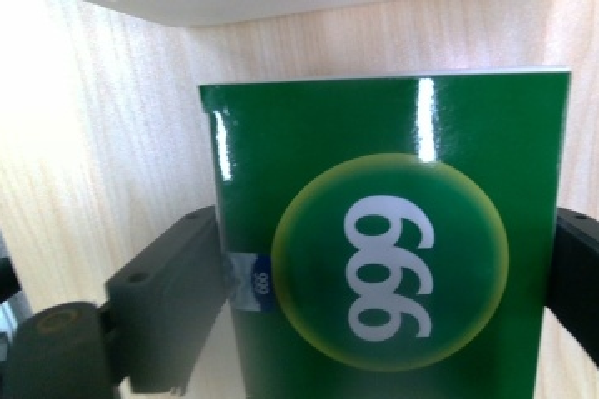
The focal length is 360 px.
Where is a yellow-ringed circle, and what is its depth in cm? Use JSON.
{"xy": [388, 167], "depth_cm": 7.5}
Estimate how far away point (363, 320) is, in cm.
8.3
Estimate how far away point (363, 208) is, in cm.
7.7
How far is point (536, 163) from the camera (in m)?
0.074
